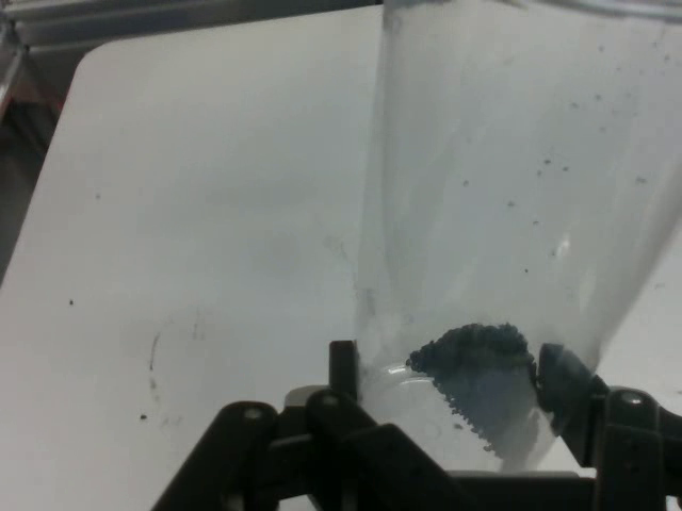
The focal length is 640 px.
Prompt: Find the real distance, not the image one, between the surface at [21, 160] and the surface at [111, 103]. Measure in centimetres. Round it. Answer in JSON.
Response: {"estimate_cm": 39}

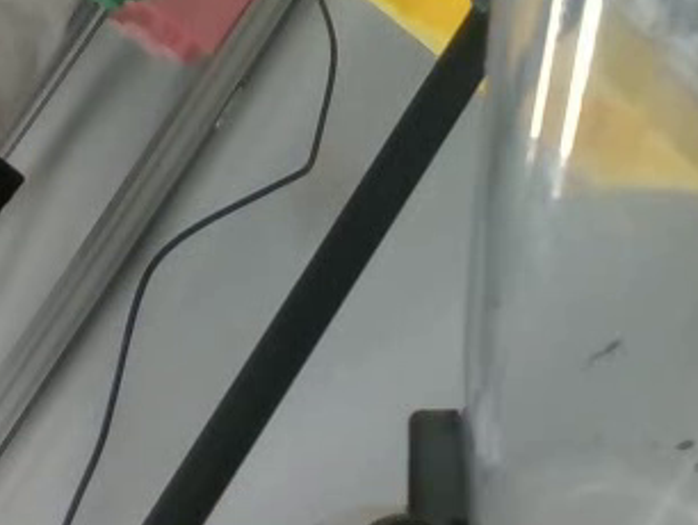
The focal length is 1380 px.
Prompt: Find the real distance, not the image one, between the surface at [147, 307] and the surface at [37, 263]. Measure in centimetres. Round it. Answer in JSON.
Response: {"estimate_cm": 55}

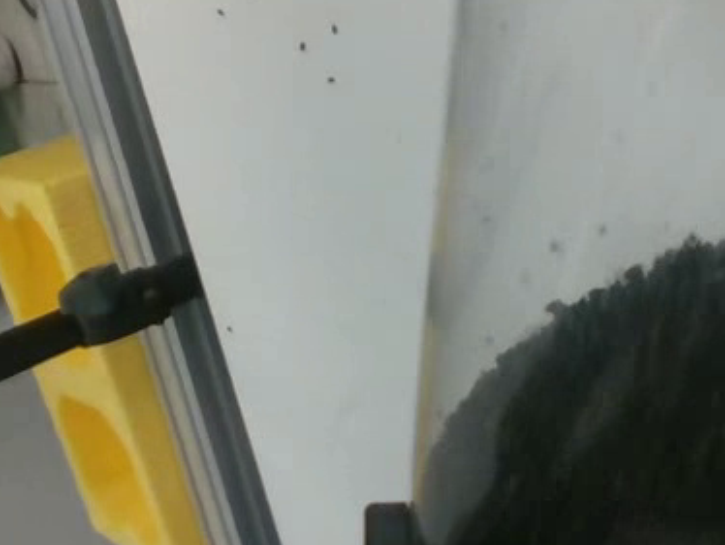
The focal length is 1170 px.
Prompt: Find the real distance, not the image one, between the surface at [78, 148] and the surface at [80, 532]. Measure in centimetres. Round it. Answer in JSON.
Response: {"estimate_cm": 73}

